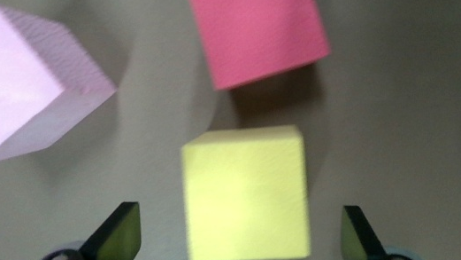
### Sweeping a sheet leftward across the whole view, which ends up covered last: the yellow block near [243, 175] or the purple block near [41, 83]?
The purple block.

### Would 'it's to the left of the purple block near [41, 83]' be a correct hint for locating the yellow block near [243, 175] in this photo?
No.

